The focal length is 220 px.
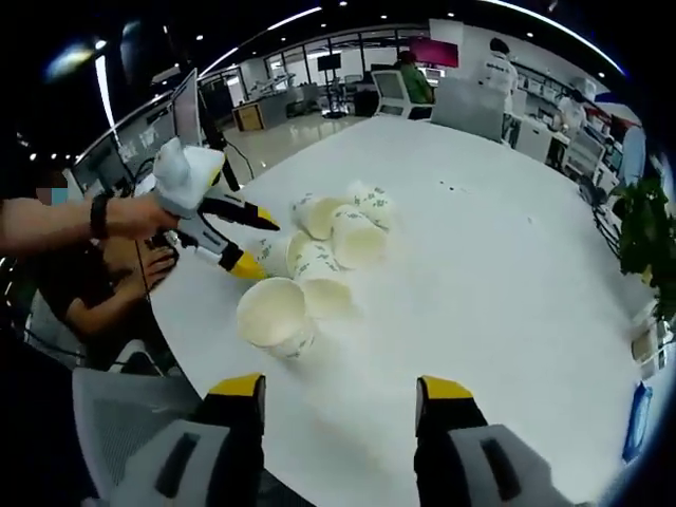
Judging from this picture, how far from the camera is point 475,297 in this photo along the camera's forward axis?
0.271 metres

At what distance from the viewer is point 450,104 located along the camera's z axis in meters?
0.957

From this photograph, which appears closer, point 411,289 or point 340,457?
point 340,457

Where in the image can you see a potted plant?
(644, 232)

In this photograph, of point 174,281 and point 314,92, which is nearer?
point 174,281

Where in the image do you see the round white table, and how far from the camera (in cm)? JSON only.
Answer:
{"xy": [496, 275], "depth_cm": 28.7}

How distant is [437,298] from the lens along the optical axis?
0.922 feet

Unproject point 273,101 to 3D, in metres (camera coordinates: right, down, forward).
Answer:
(-1.387, -3.555, 3.489)

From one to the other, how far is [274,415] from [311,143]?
10.643ft

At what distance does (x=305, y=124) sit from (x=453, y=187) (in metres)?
4.243

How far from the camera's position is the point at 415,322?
265mm

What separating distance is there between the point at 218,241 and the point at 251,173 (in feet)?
8.499

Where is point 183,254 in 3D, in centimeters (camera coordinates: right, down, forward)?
(-36.2, -4.0, 42.2)

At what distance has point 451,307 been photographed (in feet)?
0.881

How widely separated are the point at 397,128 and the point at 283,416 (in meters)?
0.999

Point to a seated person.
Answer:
(63,285)

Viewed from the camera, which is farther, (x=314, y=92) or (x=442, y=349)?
(x=314, y=92)

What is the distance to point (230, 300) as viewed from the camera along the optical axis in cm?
32.3

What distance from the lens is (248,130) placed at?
13.245 feet

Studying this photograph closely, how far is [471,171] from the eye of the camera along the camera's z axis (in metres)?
0.491
